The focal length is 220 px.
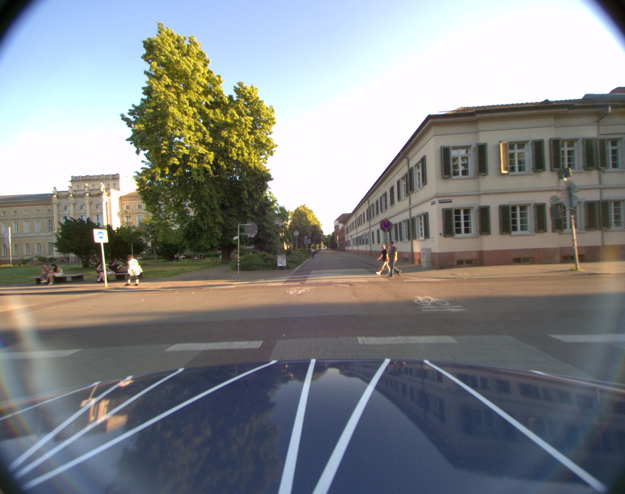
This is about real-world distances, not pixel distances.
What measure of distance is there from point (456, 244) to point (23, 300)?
21.2 m

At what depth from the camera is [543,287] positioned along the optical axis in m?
7.33

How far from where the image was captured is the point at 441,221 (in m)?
12.3

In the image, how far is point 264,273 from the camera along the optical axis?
15899 mm

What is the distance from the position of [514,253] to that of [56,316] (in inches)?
770

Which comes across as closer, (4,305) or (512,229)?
(4,305)

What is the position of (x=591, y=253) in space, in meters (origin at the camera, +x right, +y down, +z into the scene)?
(15.35, 0.21, 12.11)

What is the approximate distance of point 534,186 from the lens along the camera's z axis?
39.4 feet

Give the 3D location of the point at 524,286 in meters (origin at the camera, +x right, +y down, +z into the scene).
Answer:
(7.38, 1.29, 7.70)

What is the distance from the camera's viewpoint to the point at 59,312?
271 inches

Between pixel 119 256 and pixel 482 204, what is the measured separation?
1371 inches

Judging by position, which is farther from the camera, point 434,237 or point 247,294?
point 434,237

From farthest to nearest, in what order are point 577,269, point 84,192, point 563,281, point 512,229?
point 84,192 > point 512,229 > point 577,269 > point 563,281

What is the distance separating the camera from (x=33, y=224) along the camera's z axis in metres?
61.5

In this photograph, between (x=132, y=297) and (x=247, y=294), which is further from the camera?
(x=132, y=297)

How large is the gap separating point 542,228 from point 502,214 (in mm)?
2289

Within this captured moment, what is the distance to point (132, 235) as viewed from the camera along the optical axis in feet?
71.0

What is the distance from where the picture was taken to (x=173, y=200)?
1952 centimetres

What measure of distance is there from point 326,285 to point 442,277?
5.66 metres

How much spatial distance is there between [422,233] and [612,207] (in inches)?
386

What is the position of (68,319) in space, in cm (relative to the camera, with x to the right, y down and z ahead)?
(-677, 195, 607)

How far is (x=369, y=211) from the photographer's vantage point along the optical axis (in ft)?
99.5

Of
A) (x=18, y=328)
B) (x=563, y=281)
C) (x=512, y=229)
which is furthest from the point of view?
(x=512, y=229)
